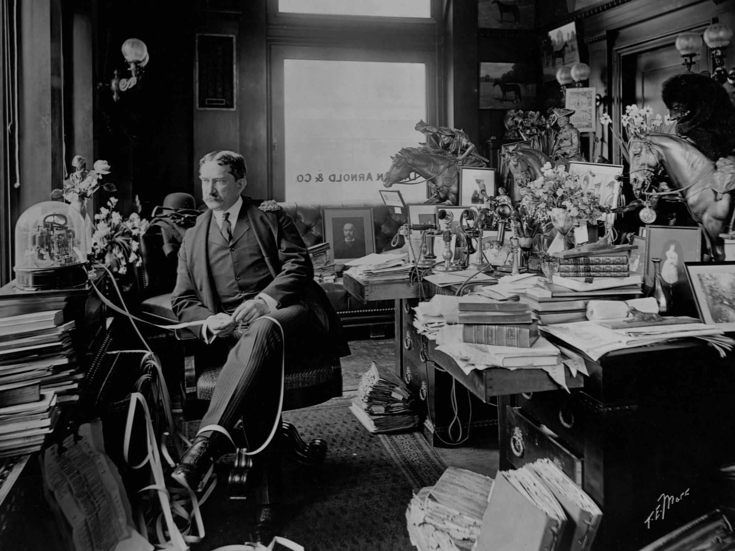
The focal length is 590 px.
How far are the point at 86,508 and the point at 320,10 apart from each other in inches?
243

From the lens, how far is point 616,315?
6.33ft

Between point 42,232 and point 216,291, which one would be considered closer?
point 42,232

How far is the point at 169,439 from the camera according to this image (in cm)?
300

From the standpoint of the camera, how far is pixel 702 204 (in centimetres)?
437

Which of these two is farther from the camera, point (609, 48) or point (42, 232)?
point (609, 48)

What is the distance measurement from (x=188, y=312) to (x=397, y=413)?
125 centimetres

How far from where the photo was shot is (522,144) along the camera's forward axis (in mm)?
5725

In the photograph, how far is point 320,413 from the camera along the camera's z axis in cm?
349

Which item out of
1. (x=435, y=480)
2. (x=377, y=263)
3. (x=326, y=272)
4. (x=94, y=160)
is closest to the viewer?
(x=435, y=480)

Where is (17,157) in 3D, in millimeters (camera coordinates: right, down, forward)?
(-1711, -576, 2933)

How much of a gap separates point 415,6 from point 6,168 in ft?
18.1

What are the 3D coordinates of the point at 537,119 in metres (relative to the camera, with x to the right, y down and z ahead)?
(1.94, -1.77, 6.72)

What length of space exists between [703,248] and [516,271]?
112 cm

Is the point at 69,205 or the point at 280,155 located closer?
the point at 69,205

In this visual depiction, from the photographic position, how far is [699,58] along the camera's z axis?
569 cm

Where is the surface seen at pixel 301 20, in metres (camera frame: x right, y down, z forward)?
(-0.74, -2.86, 6.67)

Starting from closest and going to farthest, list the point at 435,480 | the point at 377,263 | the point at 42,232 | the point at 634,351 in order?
the point at 634,351 → the point at 42,232 → the point at 435,480 → the point at 377,263

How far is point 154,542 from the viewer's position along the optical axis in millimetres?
2084

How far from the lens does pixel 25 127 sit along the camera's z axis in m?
3.09

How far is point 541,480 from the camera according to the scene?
5.73 feet

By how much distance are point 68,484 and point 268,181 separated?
508 centimetres

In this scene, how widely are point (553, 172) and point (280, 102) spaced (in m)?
4.78
